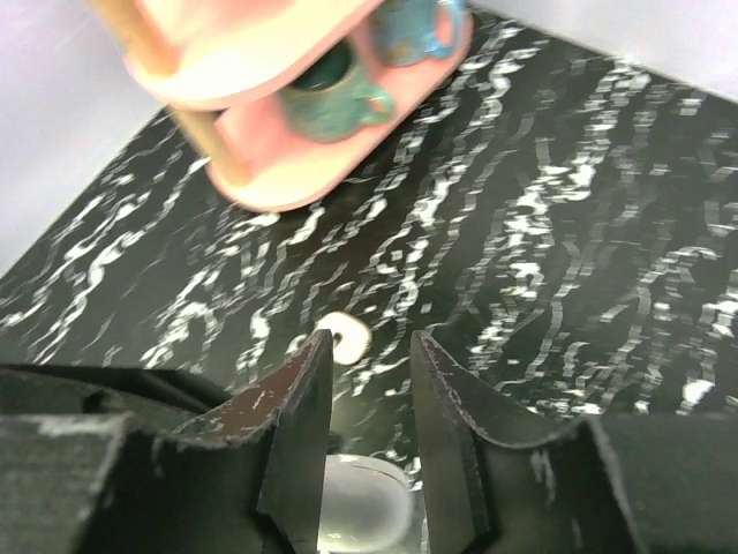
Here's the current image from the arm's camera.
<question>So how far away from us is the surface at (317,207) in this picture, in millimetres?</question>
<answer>536</answer>
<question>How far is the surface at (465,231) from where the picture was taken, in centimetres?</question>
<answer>50.6</answer>
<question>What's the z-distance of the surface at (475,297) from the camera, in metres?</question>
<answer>0.478</answer>
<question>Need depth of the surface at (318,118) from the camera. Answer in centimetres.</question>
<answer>47.9</answer>
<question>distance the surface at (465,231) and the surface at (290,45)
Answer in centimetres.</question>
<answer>25.9</answer>
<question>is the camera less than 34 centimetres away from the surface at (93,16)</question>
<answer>No</answer>
